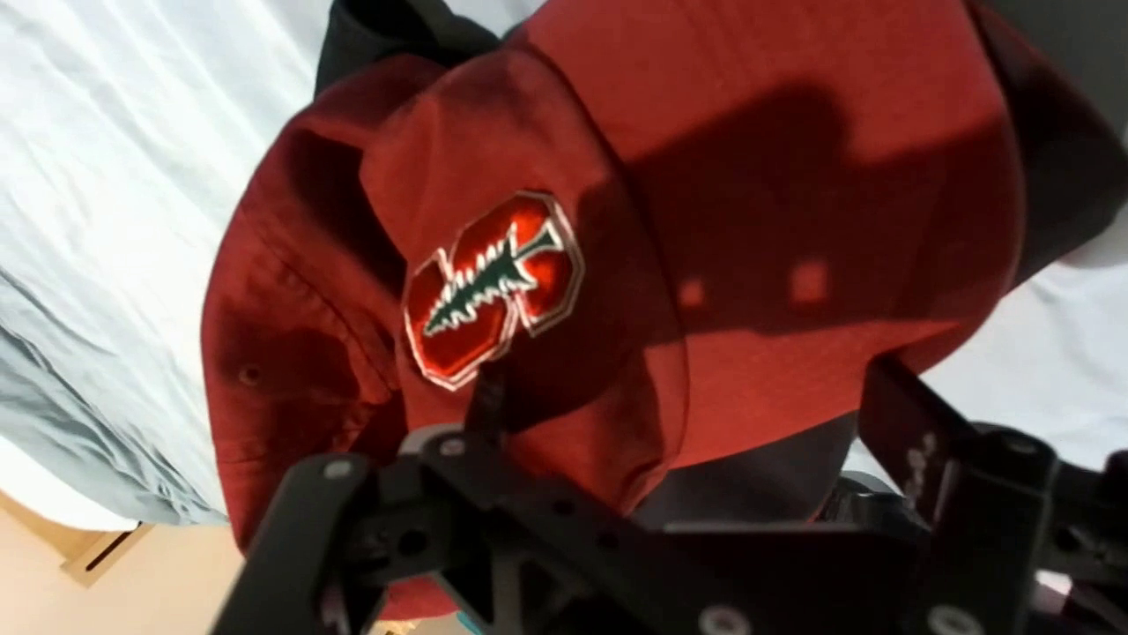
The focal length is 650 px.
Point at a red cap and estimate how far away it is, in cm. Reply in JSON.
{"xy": [679, 208], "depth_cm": 14.4}
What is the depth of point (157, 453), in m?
1.02
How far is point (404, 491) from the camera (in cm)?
11.2
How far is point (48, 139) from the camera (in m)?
0.47
